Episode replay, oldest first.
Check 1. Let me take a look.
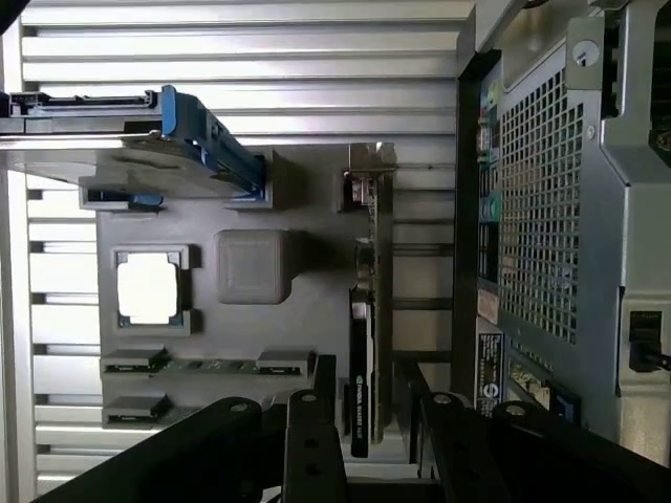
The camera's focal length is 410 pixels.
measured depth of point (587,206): 148 mm
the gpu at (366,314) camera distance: 225 mm
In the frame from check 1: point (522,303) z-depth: 210 mm
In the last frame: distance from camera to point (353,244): 298 mm
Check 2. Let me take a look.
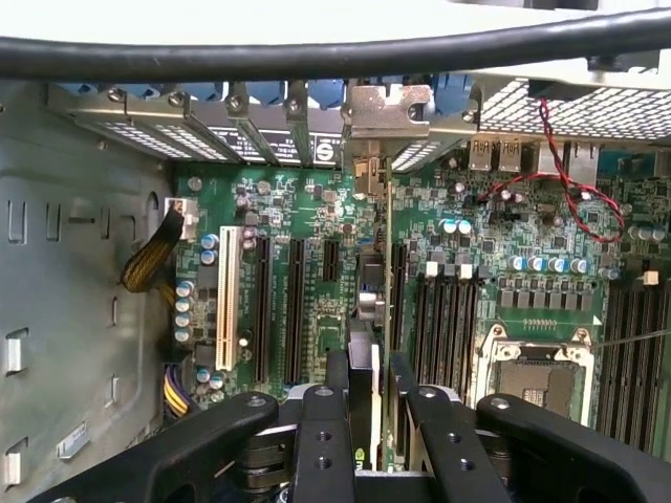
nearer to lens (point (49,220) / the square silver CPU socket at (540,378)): Point (49,220)
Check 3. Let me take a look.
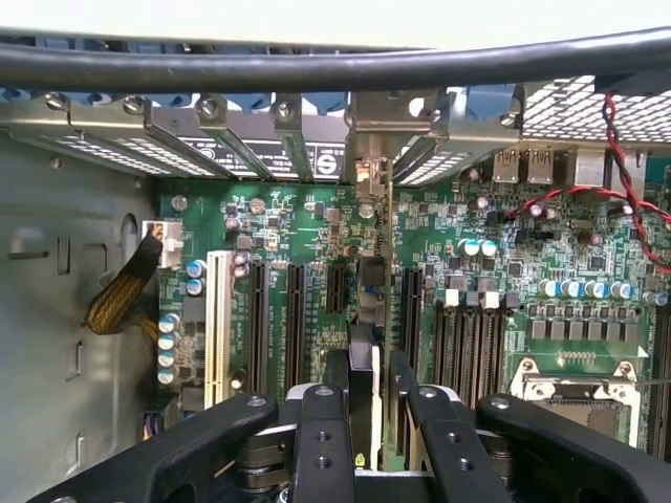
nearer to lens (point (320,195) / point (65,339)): Point (65,339)
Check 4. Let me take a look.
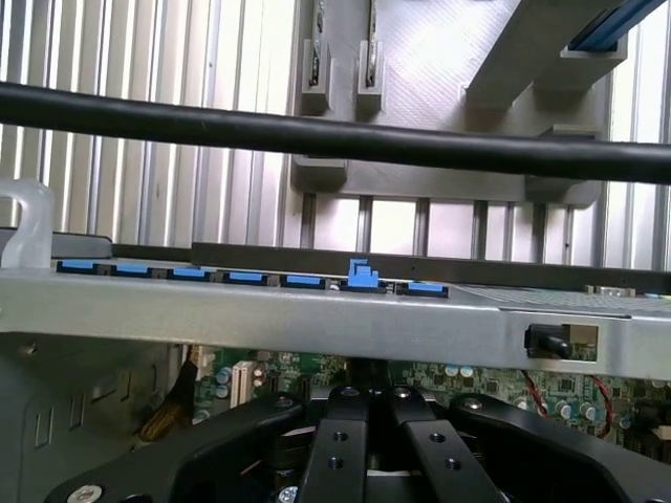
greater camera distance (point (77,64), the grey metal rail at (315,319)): Point (77,64)
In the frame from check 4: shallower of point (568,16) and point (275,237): Point (568,16)
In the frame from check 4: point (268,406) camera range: 108 mm
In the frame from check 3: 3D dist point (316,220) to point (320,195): 14 mm
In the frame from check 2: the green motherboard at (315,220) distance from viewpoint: 256 mm
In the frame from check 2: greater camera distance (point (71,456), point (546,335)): Point (546,335)
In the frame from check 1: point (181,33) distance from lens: 301 mm
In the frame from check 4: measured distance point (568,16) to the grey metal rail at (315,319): 164 mm
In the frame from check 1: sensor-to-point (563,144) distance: 167 mm
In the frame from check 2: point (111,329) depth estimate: 197 mm
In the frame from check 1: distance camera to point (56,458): 324 mm
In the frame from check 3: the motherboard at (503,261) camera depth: 225 mm
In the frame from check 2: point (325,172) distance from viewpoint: 254 mm
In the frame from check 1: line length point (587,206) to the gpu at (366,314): 118 mm
